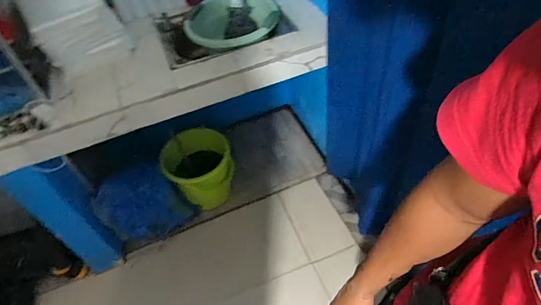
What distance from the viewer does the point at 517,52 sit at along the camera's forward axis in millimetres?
278

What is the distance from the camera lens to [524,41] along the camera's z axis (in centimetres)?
27.4

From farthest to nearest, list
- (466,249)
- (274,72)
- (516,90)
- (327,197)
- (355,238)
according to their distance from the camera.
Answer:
1. (327,197)
2. (355,238)
3. (274,72)
4. (466,249)
5. (516,90)

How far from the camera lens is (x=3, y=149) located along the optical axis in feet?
3.587

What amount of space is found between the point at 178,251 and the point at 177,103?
83.4 centimetres

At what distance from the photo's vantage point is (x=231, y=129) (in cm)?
201.7

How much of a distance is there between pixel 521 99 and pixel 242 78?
1.027 m

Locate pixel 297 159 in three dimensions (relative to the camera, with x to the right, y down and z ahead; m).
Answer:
(0.143, 0.036, 1.937)

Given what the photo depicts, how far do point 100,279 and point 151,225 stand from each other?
320mm

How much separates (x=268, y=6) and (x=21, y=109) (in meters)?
0.930

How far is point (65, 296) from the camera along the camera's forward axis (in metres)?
1.605

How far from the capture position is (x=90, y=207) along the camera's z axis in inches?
60.30

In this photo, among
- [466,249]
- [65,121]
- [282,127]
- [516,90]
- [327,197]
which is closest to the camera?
[516,90]

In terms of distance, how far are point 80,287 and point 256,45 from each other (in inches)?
51.48

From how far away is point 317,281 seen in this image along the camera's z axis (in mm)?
1586

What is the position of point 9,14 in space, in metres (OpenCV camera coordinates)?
(-0.768, -0.406, 1.085)

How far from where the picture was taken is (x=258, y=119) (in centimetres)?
205.0

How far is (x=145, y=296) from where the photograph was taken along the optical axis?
1629 millimetres

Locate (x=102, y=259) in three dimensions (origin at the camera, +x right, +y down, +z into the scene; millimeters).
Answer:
(-738, 472, 1623)

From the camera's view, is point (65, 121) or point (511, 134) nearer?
point (511, 134)

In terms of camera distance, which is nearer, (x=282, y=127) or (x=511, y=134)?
(x=511, y=134)

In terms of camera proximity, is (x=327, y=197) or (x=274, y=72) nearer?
(x=274, y=72)

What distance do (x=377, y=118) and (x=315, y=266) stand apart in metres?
0.726
